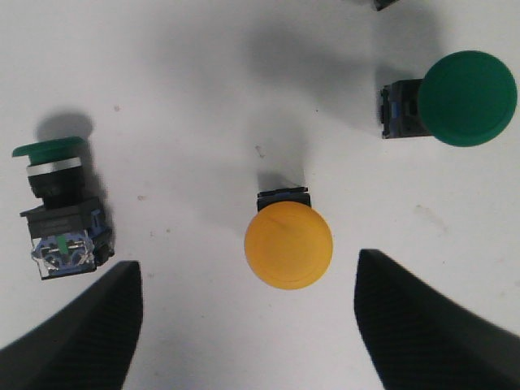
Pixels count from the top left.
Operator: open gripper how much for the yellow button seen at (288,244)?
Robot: approx. 1.5 inches
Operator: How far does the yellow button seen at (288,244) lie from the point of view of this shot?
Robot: approx. 6.7 inches
